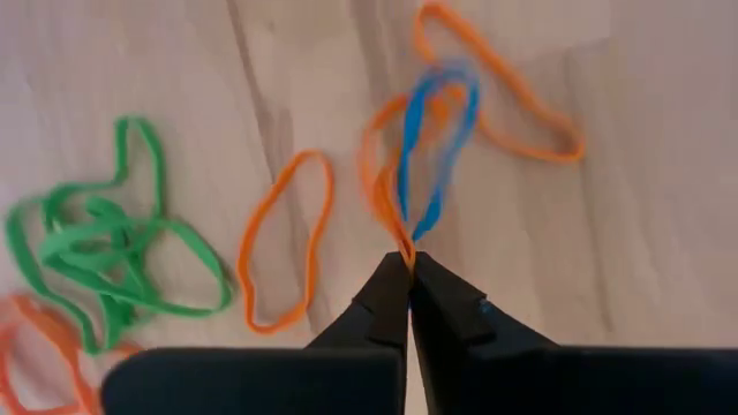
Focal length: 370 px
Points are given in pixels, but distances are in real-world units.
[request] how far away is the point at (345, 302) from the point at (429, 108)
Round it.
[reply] 3 in
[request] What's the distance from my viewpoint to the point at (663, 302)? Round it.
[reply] 6 in
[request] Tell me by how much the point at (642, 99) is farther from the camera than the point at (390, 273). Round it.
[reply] 2 in
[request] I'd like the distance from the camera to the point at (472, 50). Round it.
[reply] 6 in
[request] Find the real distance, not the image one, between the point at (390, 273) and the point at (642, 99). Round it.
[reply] 5 in
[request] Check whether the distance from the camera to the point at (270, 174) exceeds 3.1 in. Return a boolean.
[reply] True
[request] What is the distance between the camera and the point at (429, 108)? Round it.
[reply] 6 in
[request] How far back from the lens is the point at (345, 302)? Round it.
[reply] 6 in
